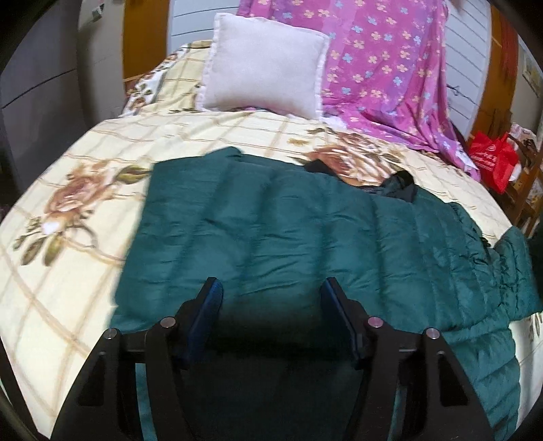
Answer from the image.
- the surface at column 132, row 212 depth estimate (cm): 21.7
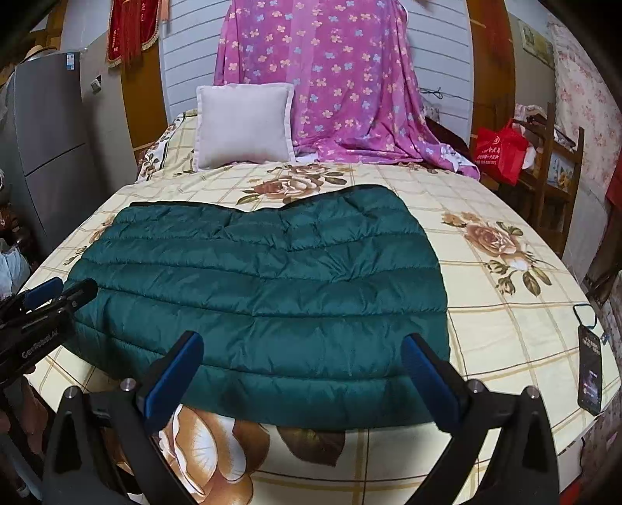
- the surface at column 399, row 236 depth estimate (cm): 22.1
